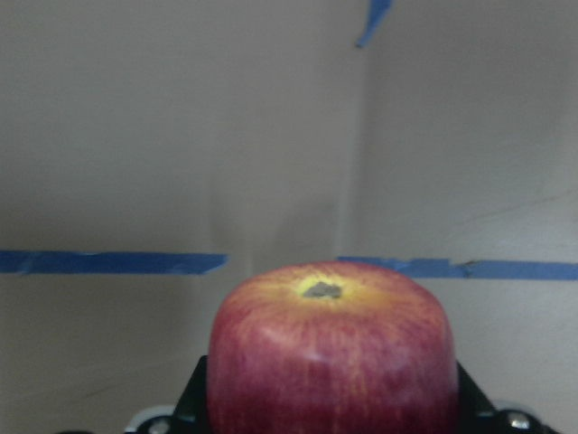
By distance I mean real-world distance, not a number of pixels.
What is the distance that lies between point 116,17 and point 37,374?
6.26 inches

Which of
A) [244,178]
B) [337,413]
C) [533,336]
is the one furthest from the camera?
[533,336]

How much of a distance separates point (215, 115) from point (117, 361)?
0.397 feet

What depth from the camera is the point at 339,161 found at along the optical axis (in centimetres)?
19.3

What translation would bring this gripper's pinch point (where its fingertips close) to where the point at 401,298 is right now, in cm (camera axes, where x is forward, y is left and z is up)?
(0.7, -3.1, 2.6)

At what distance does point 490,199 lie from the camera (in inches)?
8.24

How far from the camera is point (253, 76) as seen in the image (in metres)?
0.18

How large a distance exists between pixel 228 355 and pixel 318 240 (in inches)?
2.97

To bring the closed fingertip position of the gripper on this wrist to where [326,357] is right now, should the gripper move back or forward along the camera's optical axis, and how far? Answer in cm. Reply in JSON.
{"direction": "back", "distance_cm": 2.6}

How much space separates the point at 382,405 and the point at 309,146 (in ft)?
0.36

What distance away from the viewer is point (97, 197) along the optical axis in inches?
7.04

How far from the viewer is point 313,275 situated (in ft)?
0.58

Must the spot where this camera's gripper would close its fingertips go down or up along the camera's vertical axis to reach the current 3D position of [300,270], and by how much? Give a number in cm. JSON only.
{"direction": "up", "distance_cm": 3.5}

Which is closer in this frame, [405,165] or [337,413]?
[337,413]

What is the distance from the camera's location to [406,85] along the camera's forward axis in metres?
0.19

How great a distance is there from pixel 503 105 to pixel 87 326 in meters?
0.22

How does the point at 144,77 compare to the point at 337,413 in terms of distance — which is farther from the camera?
the point at 144,77

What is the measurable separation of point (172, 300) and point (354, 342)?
0.09m

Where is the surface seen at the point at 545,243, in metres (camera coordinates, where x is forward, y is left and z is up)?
(0.219, -0.133, -0.013)

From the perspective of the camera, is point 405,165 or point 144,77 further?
point 405,165

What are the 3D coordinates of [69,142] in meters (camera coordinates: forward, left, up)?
(0.173, 0.092, 0.032)

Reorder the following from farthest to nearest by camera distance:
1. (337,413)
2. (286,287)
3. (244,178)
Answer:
1. (244,178)
2. (286,287)
3. (337,413)

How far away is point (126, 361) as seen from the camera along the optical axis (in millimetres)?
195

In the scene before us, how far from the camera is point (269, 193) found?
191 millimetres

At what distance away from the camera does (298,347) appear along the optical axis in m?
0.14

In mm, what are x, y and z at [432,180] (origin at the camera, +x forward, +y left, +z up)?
(202, -68, 19)

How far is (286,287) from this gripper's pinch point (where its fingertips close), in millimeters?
34
